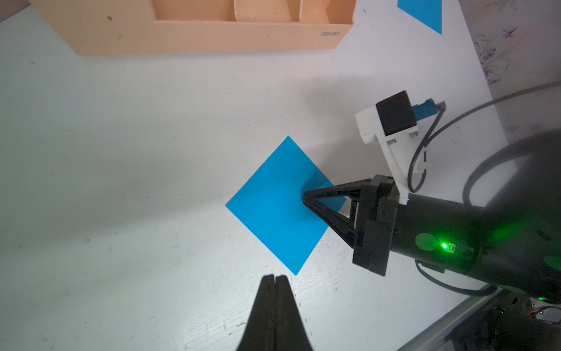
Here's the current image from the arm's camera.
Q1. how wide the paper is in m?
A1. Roughly 0.117 meters

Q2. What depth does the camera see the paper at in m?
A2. Roughly 0.244 meters

